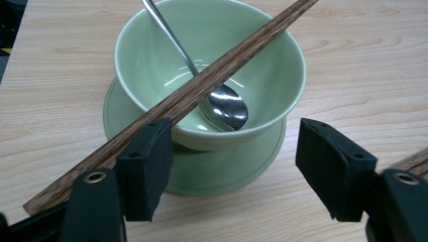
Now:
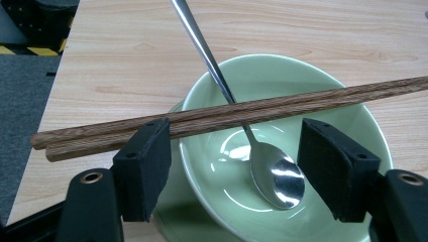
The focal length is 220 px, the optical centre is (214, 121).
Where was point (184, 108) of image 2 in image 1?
[122, 36]
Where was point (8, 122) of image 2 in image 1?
out of view
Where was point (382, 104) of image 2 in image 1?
[329, 53]
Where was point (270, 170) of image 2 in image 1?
[212, 97]
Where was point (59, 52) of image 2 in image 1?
hidden
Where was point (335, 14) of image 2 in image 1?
out of view
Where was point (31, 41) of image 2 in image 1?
[3, 41]
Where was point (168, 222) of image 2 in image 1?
hidden
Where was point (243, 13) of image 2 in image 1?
out of view
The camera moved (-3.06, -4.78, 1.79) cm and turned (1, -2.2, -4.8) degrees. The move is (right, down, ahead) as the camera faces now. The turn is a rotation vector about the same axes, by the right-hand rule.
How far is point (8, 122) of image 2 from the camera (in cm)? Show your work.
Same point in image 1: out of view, so can't triangulate
Estimated depth ≈ 80.8 cm
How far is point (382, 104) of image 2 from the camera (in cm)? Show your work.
Same point in image 1: (329, 53)
Lens distortion: small
Corrected for the turn = (329, 53) rotated by (-1, 2.2, 4.8) degrees = (345, 66)
Shift in y = 66 - 104 = -38 px
Pixels from centre = 66 - 121 = -55 px
Depth = (focal length × move down - pixels from centre × move ahead) / shift = (220 × (-4.78) - (-55) × 1.79) / (-38) = (-1051.6 - (-98.45)) / (-38) = -953.15 / (-38) = 25.1 cm
